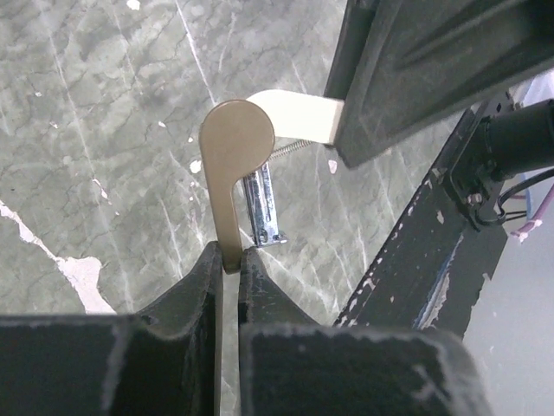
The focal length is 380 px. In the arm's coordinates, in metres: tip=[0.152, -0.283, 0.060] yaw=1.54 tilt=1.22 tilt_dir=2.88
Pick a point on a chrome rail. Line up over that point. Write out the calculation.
Chrome rail: pixel (262, 208)
Going straight down, the gripper lands at: (183, 266)
Error right in the image: about 0.002 m
Error up in the image: about 0.017 m
Image right, in the arm's axes = (cos(yaw), sin(yaw)) = (cos(1.54), sin(1.54)) = (0.031, 1.000)
Image up, in the arm's axes = (-sin(yaw), cos(yaw)) = (-1.000, 0.031)
Move = error right * image right + error up * image up = 0.002 * (0.031, 1.000) + 0.017 * (-1.000, 0.031) = (-0.017, 0.003) m
Target = tip + move = (0.152, -0.283) + (-0.017, 0.003) = (0.135, -0.280) m
Distance to move = sqrt((-0.017)^2 + 0.003^2) = 0.017 m
Lined up to begin with (within 0.02 m)? 0.017 < 0.02, so yes
